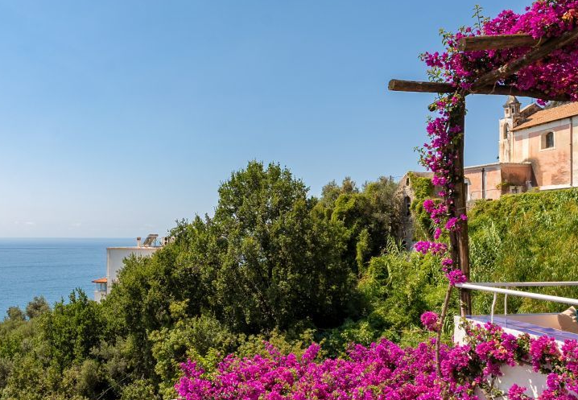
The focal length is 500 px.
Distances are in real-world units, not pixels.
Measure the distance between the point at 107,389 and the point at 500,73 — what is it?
18006 mm

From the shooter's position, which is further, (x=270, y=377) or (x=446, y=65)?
(x=270, y=377)

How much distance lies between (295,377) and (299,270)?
464 inches

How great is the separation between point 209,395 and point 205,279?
12.4 meters

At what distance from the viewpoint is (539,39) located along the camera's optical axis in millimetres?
3939

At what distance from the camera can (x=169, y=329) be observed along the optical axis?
1695 cm

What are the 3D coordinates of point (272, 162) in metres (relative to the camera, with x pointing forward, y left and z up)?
(18.94, 0.70, 1.39)

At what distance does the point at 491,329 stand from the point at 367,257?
2230cm

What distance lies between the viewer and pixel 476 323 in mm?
4027

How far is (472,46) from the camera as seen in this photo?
149 inches

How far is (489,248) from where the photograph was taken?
1350 cm

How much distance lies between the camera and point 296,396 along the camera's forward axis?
5.35m

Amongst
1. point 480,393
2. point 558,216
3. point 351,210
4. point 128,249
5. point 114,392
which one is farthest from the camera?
point 128,249

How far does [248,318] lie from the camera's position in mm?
16934

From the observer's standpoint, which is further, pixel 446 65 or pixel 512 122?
pixel 512 122

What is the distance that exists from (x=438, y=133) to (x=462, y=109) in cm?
27

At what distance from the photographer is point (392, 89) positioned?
4324 mm

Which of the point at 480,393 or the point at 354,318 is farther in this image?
the point at 354,318

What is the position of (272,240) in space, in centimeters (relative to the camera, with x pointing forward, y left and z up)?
(1782, 66, -144)

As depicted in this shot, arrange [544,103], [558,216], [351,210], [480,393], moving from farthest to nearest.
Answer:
1. [351,210]
2. [558,216]
3. [544,103]
4. [480,393]

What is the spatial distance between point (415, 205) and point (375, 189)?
3.38m

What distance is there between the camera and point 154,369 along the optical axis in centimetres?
1631

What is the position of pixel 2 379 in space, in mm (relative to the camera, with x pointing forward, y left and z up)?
(22596, 13884, -8694)
